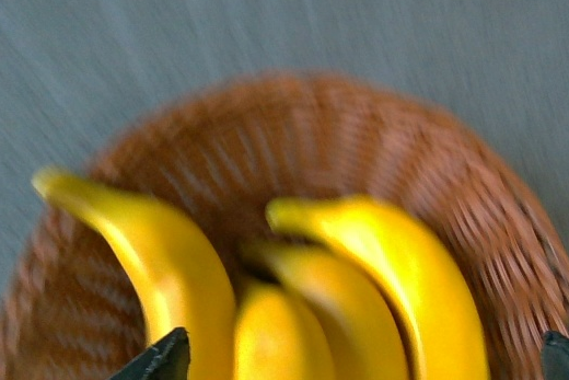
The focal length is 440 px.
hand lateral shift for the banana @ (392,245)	right 0.8in
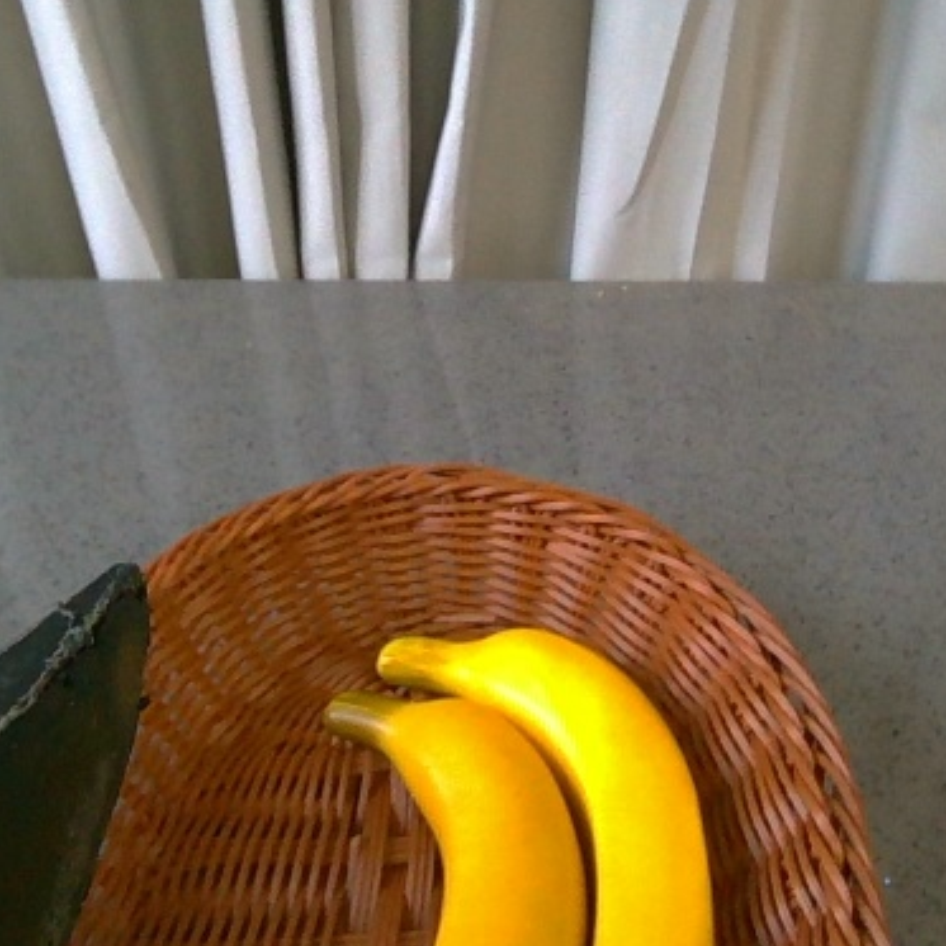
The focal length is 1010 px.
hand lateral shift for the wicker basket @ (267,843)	left 3.0in
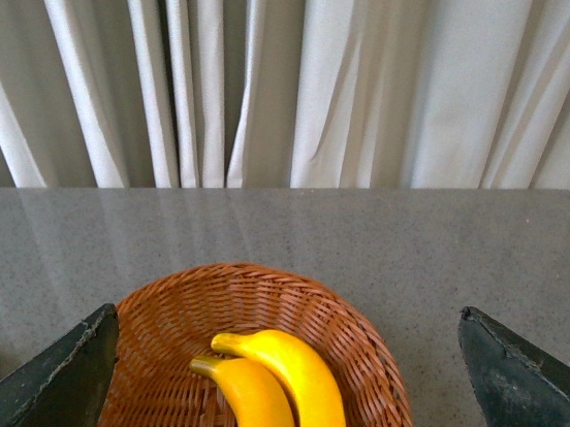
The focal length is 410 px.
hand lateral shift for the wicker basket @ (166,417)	left 3.0in
